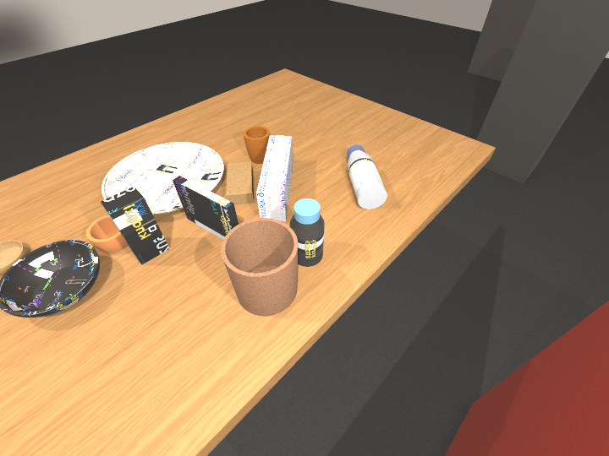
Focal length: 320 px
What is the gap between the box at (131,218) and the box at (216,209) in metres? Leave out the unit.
0.05
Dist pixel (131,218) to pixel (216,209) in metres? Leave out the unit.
0.10
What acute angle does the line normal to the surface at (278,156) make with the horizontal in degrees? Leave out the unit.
90
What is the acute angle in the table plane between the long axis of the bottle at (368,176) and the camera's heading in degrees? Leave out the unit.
5
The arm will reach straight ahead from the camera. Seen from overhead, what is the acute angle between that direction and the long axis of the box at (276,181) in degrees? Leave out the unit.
3
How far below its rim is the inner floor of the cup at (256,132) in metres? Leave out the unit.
0.05
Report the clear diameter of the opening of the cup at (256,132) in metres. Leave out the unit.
0.04
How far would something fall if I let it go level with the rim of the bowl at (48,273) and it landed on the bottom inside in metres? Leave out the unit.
0.03
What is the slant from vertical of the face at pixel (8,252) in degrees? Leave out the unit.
89
